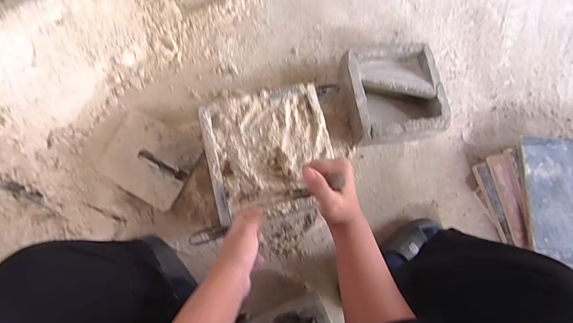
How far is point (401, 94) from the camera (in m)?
0.72
